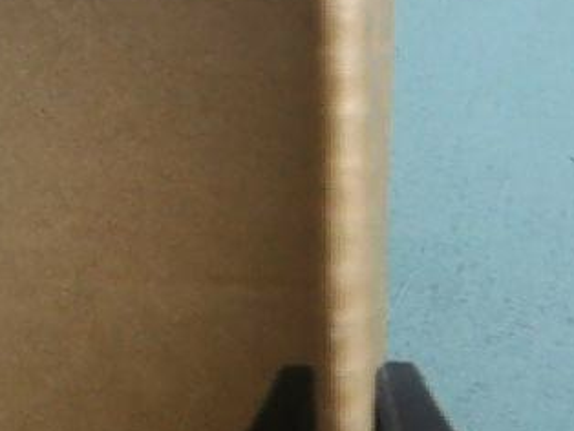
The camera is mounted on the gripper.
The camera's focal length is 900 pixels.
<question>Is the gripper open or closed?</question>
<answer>Open, with a gap between the fingers</answer>
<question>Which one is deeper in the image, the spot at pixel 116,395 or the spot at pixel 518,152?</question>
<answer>the spot at pixel 518,152</answer>
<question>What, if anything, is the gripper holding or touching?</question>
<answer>Its fingers straddle a cardboard edge; contact is unclear</answer>
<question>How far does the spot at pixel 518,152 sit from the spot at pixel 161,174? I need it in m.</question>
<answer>0.250 meters</answer>
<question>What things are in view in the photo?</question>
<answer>Brown cardboard, a light blue surface, dark gripper fingertips</answer>
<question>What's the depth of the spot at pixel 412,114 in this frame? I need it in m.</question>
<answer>0.390 meters</answer>
